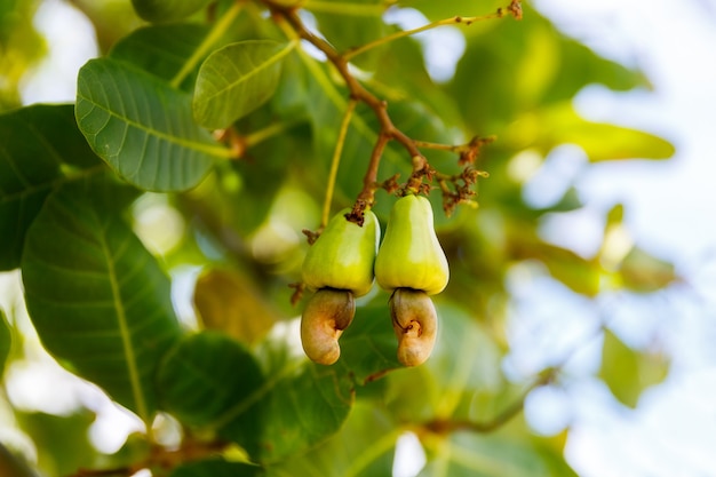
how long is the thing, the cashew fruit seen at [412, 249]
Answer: 4.1cm.
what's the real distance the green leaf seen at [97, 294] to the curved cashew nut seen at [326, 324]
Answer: 17.8cm.
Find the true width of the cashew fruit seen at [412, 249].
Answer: 2.9cm.
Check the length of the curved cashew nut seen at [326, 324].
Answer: 3.3cm.
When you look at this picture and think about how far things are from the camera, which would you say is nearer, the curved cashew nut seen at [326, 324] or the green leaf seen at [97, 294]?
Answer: The curved cashew nut.
